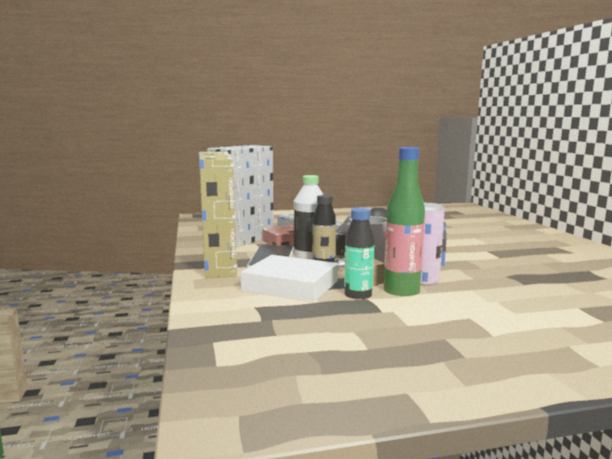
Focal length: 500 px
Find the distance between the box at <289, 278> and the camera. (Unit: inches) 30.4 in
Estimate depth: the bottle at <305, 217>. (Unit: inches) 38.2 in
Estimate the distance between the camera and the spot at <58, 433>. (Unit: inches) 74.6 in
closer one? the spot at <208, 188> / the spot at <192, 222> The spot at <208, 188>
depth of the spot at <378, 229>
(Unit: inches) 35.2 in
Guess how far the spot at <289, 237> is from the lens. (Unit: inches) 42.5 in
